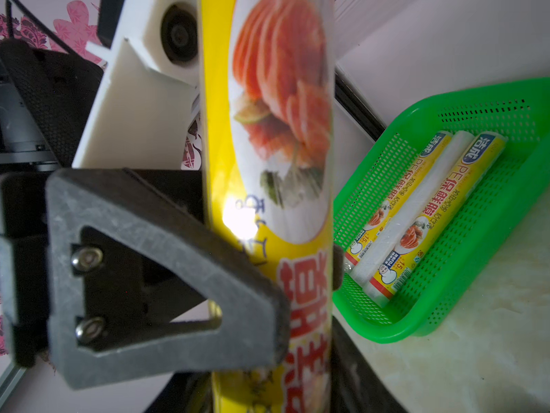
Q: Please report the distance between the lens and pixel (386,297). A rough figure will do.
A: Somewhere near 367mm.
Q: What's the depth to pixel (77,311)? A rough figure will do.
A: It's about 69mm away.
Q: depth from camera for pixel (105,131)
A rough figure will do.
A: Roughly 91mm.
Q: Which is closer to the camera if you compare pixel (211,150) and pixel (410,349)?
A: Pixel (211,150) is closer to the camera.
